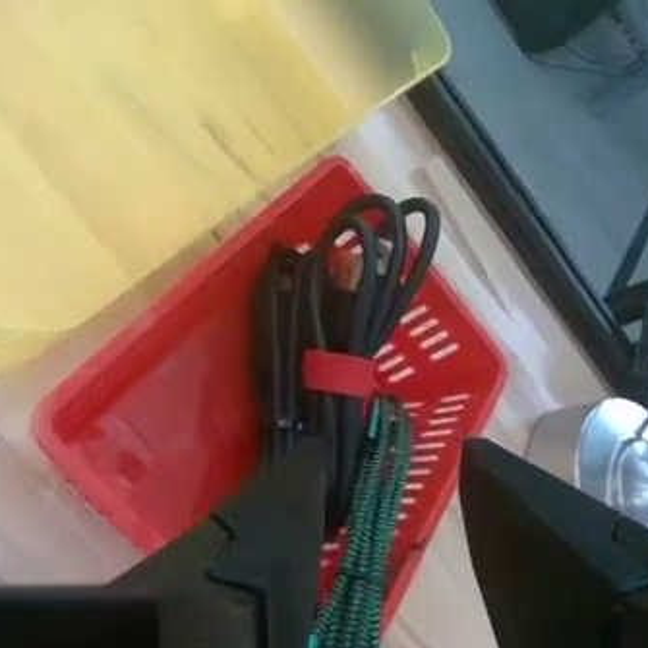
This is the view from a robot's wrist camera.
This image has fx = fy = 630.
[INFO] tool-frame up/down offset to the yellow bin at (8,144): Up: 47 millimetres.
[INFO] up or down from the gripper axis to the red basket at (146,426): Down.
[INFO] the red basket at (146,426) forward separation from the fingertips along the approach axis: 97 millimetres.
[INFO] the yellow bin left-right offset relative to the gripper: Left: 126 millimetres.
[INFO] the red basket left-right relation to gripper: Left.
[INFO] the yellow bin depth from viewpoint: 221 millimetres.
